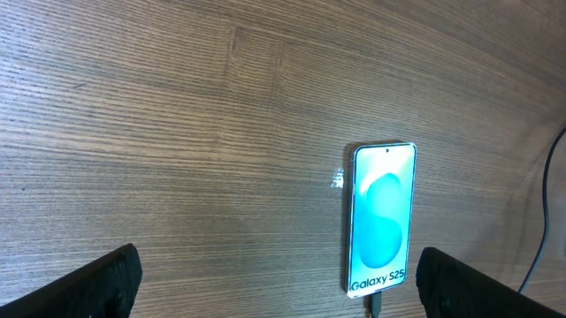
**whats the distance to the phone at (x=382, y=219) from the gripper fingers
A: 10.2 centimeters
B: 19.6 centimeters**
B

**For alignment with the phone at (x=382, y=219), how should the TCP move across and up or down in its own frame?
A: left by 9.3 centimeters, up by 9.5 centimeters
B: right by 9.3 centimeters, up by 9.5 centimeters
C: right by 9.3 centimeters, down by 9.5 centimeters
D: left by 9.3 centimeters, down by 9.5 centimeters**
C

